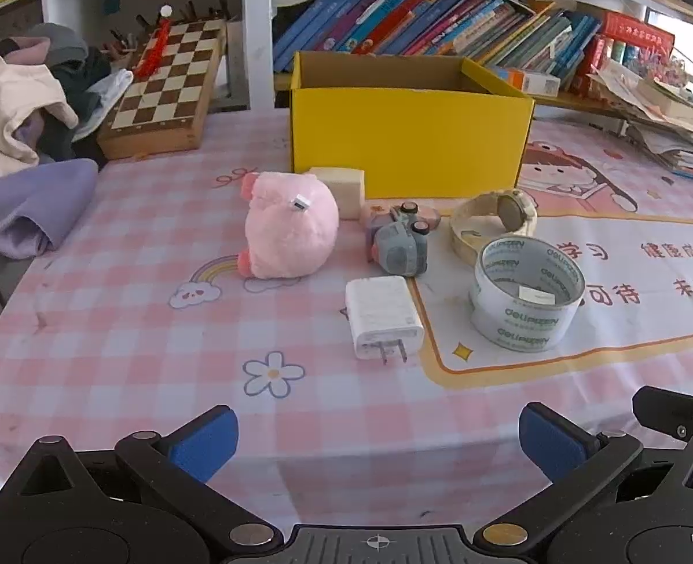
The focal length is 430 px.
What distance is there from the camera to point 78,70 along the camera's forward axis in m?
0.510

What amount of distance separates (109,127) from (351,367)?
1.591ft

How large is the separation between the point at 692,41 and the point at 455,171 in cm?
84.7

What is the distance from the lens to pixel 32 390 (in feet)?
0.807

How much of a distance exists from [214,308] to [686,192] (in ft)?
2.277

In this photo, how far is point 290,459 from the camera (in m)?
0.226

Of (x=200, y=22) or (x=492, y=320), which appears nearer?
(x=492, y=320)

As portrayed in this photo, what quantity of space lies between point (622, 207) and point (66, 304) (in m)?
0.612

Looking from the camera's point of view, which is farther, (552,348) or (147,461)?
(552,348)

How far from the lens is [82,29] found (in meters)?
0.672

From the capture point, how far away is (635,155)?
0.619 m

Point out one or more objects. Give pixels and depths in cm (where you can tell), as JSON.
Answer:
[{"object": "cream block", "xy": [341, 188]}, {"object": "white charger", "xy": [383, 316], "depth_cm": 27.2}, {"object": "cream watch", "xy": [495, 219], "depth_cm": 41.1}, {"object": "open yellow box", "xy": [408, 147], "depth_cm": 39.8}, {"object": "tape roll", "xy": [524, 298], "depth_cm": 28.7}, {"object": "chessboard case", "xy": [168, 89], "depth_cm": 53.3}]

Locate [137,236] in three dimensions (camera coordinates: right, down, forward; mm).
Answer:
(-204, -45, 385)

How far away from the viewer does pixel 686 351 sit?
10.91 inches

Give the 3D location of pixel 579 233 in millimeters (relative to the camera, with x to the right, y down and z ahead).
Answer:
(242, -54, 404)

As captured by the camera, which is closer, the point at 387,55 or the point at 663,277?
the point at 663,277

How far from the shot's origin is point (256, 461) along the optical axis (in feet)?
0.736

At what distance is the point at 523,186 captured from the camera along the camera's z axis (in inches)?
18.81
